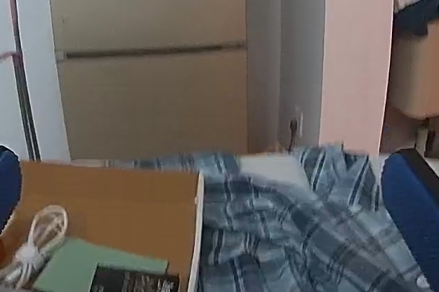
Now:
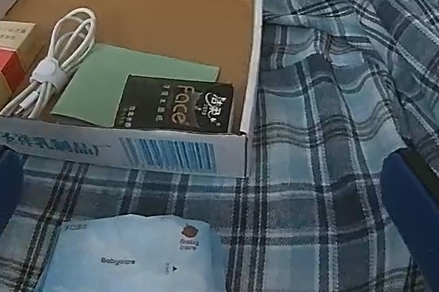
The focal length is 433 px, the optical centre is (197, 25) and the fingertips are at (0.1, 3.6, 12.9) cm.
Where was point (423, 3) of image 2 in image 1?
[332, 208]
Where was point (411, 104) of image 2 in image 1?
[320, 285]
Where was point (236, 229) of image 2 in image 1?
out of view
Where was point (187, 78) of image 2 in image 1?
[143, 269]
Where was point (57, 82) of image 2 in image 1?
[37, 264]
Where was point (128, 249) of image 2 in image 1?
out of view
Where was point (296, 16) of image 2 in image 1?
[230, 222]
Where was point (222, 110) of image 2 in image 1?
out of view
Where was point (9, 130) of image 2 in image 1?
out of view
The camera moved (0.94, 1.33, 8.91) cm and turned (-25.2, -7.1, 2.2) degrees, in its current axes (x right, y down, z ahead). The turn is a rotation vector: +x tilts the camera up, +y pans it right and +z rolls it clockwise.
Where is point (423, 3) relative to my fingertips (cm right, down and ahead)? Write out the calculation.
In image 1: (332, 208)
Lens distortion: too large to triangulate
Depth by eye ≈ 27.0 cm
Right of the camera ≈ 15.6 cm
Down from the camera ≈ -1.5 cm
Offset = (right, down, depth) - fingertips = (15.6, -1.5, 27.0) - (0.1, 3.6, 12.9) = (15.5, -5.1, 14.1) cm
Would closing now pinch that exact spot? no
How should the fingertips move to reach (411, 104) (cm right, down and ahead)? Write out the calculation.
In image 1: (320, 285)
Lens distortion: large, but it mostly cancels out here
Without the rotation = (320, 285) rotated by (25.2, 7.1, -2.2) degrees = (365, 69)
Shift in x = 365 - 411 = -46 px
Pixels from centre = 365 - 197 = 168 px
Depth = (focal length * move right - pixels from centre * move ahead) / shift = (433 * 0.94 - 168 * 8.91) / (-46) = (407.02 - 1496.88) / (-46) = -1089.86 / (-46) = 23.7 cm
Right of the camera ≈ 13.0 cm
Down from the camera ≈ 4.8 cm
Offset = (right, down, depth) - fingertips = (13.0, 4.8, 23.7) - (0.1, 3.6, 12.9) = (12.9, 1.2, 10.8) cm
Would closing now pinch that exact spot? no
